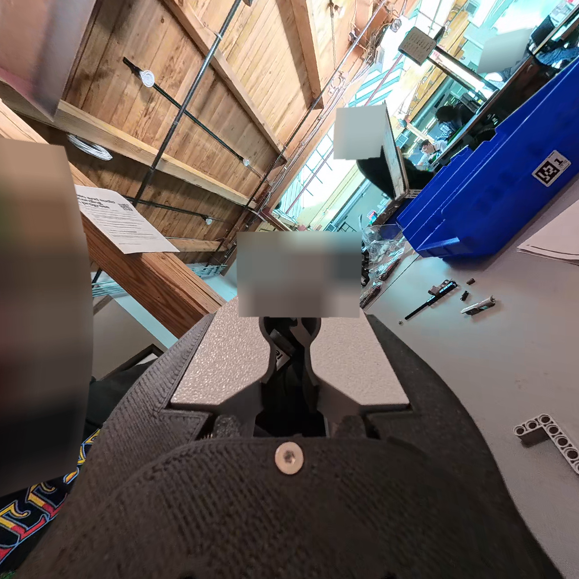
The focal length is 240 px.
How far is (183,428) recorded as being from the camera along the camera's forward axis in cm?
5.8

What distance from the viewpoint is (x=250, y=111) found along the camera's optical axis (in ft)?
11.53

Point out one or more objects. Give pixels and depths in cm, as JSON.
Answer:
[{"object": "L-shaped grey beam", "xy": [551, 435], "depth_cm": 14.4}, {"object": "grey table", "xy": [469, 360], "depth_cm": 25.2}, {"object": "plastic bag", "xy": [382, 247], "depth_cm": 97.0}]

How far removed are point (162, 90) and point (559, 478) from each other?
3.52 metres

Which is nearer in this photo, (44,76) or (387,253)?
(387,253)

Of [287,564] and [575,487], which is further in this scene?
[575,487]

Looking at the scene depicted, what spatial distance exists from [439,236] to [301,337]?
472mm

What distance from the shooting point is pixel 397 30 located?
13.156ft

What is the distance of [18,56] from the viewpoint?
3.860 ft

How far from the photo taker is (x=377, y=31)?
4244 mm

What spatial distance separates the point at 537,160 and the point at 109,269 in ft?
3.95

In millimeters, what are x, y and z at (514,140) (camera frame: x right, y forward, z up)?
(310, 334, 205)

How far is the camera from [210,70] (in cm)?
281.6

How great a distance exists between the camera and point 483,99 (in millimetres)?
3161

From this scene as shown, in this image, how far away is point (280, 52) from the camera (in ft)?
11.39

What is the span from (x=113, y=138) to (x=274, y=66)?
271.6 cm

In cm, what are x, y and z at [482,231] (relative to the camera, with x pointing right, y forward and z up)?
(28.3, 35.6, 8.6)

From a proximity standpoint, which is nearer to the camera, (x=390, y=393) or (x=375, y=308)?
(x=390, y=393)
